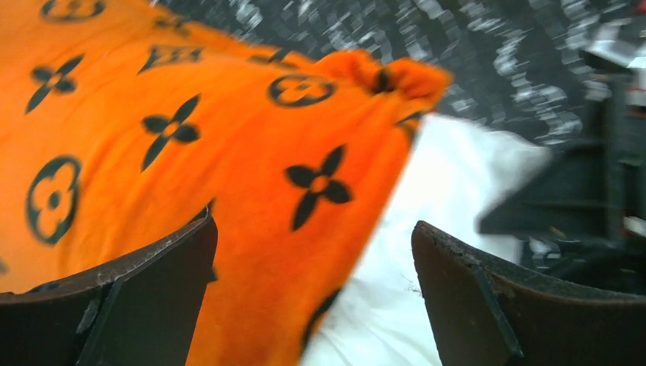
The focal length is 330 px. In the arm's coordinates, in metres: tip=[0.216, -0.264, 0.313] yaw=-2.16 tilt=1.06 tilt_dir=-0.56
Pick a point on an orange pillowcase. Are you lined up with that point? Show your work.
Orange pillowcase: at (169, 120)
Going straight down, the gripper lands at: (319, 232)
Gap right in the picture ≈ -0.110 m
Gap up in the picture ≈ 0.082 m
Picture right, in the arm's axes = (cos(yaw), sin(yaw)) = (cos(-2.16), sin(-2.16)) = (-0.556, -0.831)
Picture up, in the arm's axes = (-sin(yaw), cos(yaw)) = (0.831, -0.556)
Move = gap right × picture right + gap up × picture up = -0.110 × (-0.556, -0.831) + 0.082 × (0.831, -0.556) = (0.129, 0.046) m
Target = tip + move = (0.216, -0.264) + (0.129, 0.046) = (0.345, -0.218) m
Distance to move = √(0.129² + 0.046²) = 0.137 m
Lined up (within 0.02 m)? 0.137 ≥ 0.02, so no
